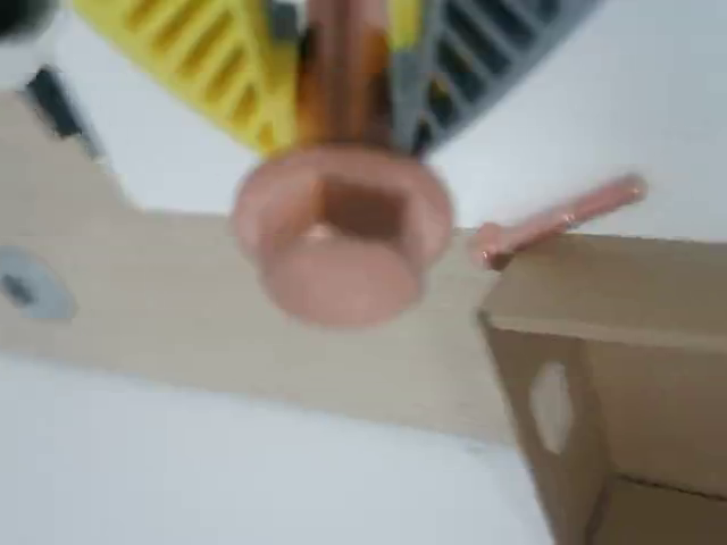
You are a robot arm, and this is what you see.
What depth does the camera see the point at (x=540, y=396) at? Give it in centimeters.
The camera is 40.9 cm from the point at (x=540, y=396).
